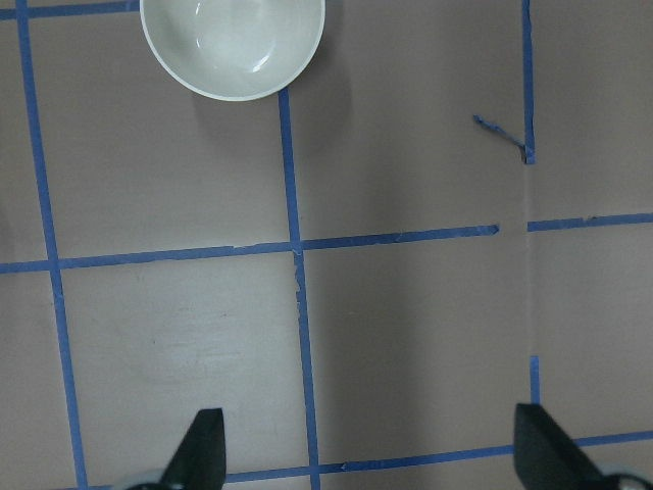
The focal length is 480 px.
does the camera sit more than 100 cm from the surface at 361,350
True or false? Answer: false
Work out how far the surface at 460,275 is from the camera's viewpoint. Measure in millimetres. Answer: 485 mm from the camera.
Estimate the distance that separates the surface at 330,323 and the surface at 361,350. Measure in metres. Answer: That's roughly 0.044 m.
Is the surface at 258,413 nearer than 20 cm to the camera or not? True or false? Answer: false
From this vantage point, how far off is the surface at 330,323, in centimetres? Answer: It's 48.4 cm away.
